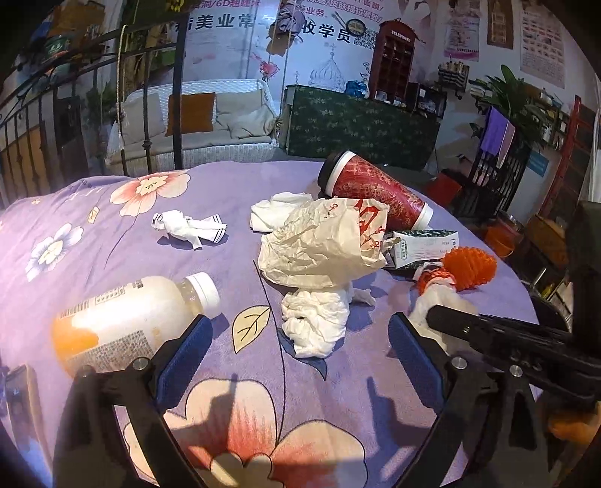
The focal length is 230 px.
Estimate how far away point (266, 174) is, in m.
0.402
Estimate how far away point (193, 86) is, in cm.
127.4
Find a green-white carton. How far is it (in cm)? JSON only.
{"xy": [425, 248], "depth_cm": 26.0}
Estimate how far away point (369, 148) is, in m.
2.304
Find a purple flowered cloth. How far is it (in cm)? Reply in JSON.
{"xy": [225, 195], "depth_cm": 34.2}
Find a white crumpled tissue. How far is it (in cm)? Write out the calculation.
Position in the image: (316, 323)
Opposite edges: (326, 289), (331, 352)
Apparent span = √((331 - 326)² + (352 - 289)²) = 63 px
Real span ≈ 5.2 cm
Distance from the camera = focal length × real span / apparent span = 230 × 5.2 / 63 = 19.0 cm
